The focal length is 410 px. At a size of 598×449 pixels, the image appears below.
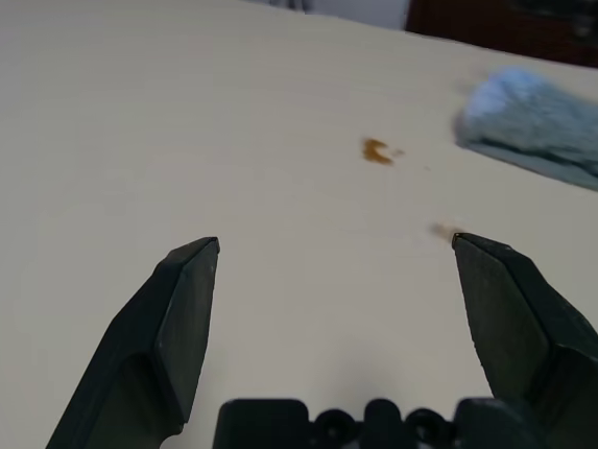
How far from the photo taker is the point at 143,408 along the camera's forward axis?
0.08 meters

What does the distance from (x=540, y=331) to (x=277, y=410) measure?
5.3cm

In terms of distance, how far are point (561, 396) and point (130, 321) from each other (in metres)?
0.09

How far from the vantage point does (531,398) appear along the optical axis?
81 millimetres

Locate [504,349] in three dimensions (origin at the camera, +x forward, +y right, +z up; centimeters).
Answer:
(9.2, 4.7, -2.8)

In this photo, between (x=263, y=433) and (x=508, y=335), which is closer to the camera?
(x=263, y=433)

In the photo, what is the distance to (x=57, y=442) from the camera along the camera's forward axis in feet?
0.21

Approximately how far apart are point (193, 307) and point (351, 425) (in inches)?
2.14

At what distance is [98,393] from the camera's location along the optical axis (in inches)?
2.75

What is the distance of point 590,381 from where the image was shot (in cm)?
7.1

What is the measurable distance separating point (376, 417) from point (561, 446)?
0.04m

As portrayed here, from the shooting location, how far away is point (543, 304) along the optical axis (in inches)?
3.30

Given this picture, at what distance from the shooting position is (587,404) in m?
0.07

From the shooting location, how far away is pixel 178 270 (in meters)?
0.10

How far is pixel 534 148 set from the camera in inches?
14.57

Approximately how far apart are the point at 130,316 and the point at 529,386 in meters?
0.08

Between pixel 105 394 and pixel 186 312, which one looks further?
pixel 186 312

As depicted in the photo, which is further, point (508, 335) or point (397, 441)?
point (508, 335)

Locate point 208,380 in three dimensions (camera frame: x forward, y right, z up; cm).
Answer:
(17.2, -3.8, -6.6)

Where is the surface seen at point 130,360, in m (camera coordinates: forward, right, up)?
(0.077, -0.032, -0.026)
